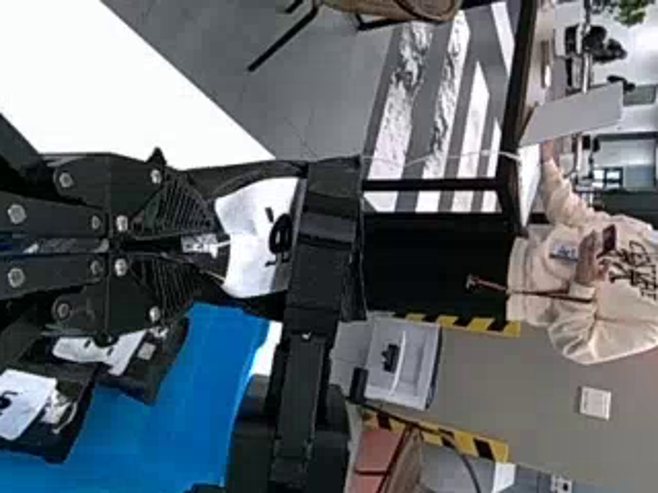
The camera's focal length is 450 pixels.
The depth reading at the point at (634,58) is 8.28 m.
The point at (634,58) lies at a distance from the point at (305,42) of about 9.18 m.
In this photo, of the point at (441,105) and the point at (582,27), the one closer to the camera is the point at (441,105).
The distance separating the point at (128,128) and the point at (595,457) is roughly 2.30 m.
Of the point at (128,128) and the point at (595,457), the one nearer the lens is the point at (128,128).
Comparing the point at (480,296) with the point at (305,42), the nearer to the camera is the point at (480,296).
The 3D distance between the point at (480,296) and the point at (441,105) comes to 2.24 m.
